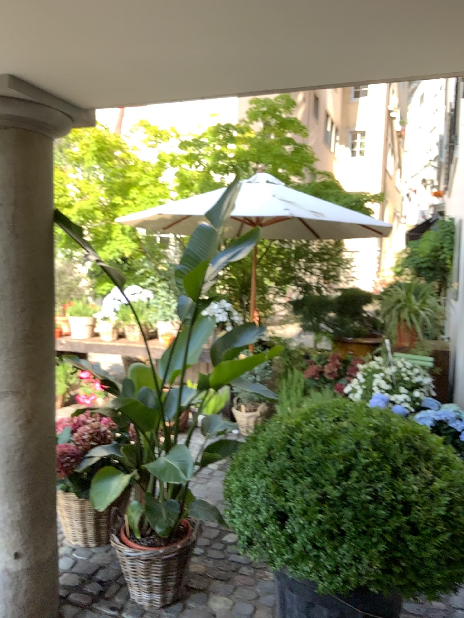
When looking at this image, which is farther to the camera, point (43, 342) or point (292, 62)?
point (43, 342)

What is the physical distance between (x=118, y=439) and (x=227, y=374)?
693mm

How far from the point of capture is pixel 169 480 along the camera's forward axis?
2.19 m

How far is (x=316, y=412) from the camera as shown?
2035mm

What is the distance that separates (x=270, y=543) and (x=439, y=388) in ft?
10.6

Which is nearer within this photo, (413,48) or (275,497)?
(413,48)

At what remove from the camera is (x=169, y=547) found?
7.36 feet

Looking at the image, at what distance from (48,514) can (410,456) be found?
146 centimetres

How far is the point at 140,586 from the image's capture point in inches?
90.7

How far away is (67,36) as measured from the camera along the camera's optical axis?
4.80 ft

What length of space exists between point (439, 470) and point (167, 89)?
164 cm

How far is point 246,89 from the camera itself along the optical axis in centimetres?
175

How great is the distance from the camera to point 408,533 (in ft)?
5.37

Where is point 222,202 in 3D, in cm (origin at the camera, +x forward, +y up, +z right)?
(229, 46, -5)

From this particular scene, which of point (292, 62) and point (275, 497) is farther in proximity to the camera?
point (275, 497)

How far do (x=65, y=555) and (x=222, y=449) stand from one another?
1.15 m

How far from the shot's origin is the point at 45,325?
2076 mm

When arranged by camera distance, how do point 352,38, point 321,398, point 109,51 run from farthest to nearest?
point 321,398 → point 109,51 → point 352,38

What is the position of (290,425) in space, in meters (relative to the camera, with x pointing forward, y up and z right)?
(1.93, -0.44, 0.21)

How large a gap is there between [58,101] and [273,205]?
6.22 ft

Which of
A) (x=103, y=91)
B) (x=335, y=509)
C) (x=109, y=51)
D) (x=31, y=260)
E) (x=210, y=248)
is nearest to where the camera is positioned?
(x=109, y=51)

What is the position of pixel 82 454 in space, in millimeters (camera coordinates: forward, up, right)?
(2570, -729, -749)

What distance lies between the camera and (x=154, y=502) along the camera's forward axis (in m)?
2.24
